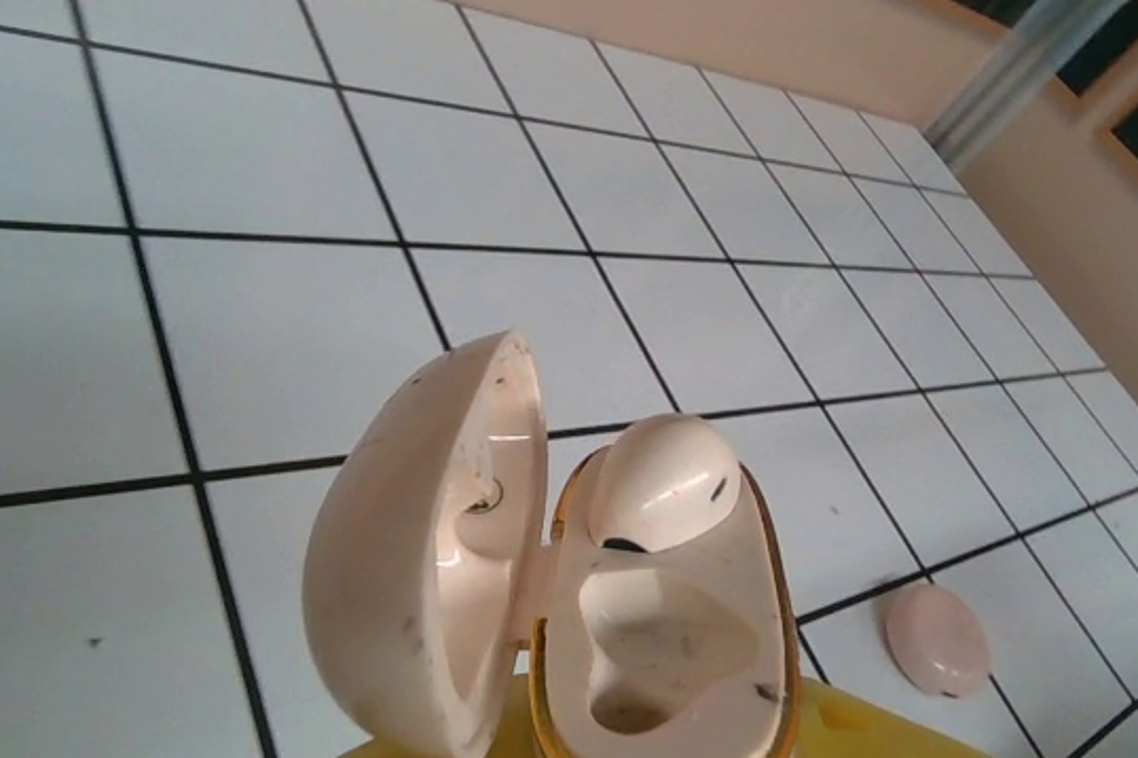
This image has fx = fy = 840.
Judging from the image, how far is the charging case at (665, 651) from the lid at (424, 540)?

0.027 m

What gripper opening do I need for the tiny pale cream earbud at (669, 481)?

0.015 m

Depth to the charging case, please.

0.076 m

